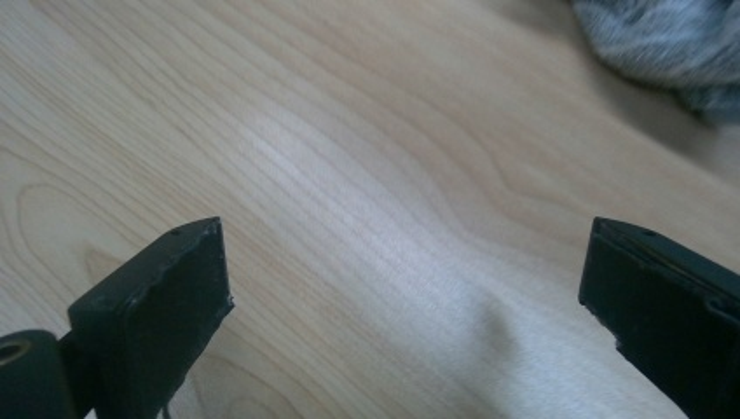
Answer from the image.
Q: What's the straight distance from the spot at pixel column 374, row 103 over to the spot at pixel column 557, row 217?
(A) 2.3 centimetres (B) 3.6 centimetres (C) 8.7 centimetres (D) 5.6 centimetres
A: (C)
Q: What's the straight distance from the spot at pixel column 650, row 142 over to the spot at pixel column 552, row 400?
(A) 11.3 centimetres (B) 6.6 centimetres (C) 19.3 centimetres
A: (A)
Q: What's the straight distance from the spot at pixel column 491, row 166 over to the spot at pixel column 707, row 318?
(A) 100.4 centimetres (B) 46.2 centimetres (C) 9.8 centimetres (D) 21.2 centimetres
A: (C)
Q: I'd like the distance from the camera to the spot at pixel column 552, row 400.
(A) 11.8 centimetres (B) 3.4 centimetres (C) 6.3 centimetres (D) 21.9 centimetres
A: (A)
